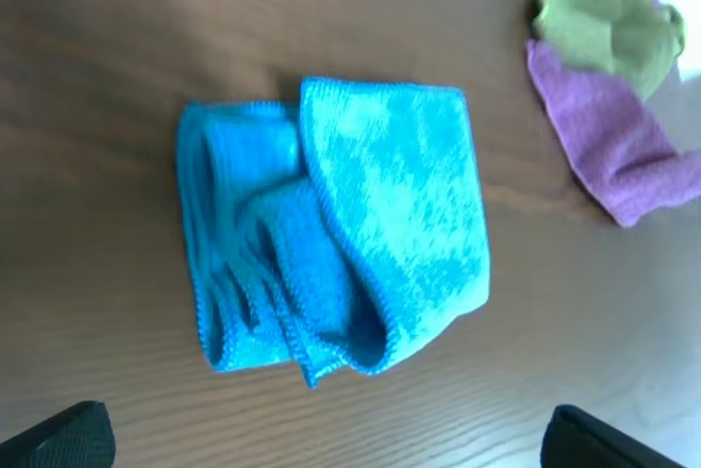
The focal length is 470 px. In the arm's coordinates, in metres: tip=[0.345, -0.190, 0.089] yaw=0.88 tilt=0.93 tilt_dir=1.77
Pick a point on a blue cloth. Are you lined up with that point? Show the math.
Blue cloth: pixel (330, 190)
Spot straight below the gripper: (148, 398)
Error right in the image ≈ 0.052 m
Error up in the image ≈ 0.081 m
Image right, in the arm's axes = (cos(yaw), sin(yaw)) = (cos(0.88), sin(0.88)) = (0.637, 0.771)
Image up, in the arm's axes = (-sin(yaw), cos(yaw)) = (-0.771, 0.637)
Move = error right × image right + error up × image up = 0.052 × (0.637, 0.771) + 0.081 × (-0.771, 0.637) = (-0.029, 0.092) m
New position = tip + move = (0.345, -0.190) + (-0.029, 0.092) = (0.316, -0.098) m
Distance to move = √((-0.029)² + 0.092²) = 0.096 m
Lined up (within 0.02 m)? 0.096 ≥ 0.02, so no
